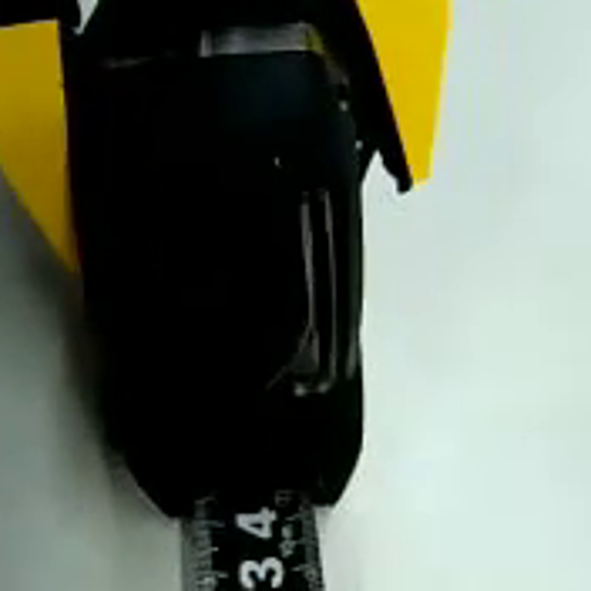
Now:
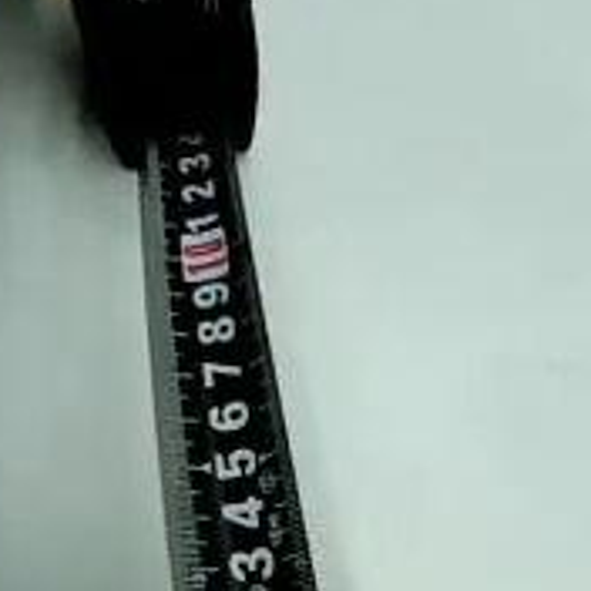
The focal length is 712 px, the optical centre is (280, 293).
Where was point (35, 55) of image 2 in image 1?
[44, 308]
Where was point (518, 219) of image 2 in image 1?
out of view
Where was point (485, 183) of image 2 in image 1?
out of view
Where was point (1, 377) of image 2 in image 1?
out of view
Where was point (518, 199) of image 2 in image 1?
out of view
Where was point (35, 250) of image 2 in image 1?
out of view
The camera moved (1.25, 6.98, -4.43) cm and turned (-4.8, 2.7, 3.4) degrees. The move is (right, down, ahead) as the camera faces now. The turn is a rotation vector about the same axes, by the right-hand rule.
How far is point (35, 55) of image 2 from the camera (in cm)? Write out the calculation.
In image 1: (44, 308)
Lens distortion: too large to triangulate
Estimated depth ≈ 21.1 cm
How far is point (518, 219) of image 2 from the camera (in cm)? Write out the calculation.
In image 1: out of view, so can't triangulate
Estimated depth ≈ 17.2 cm
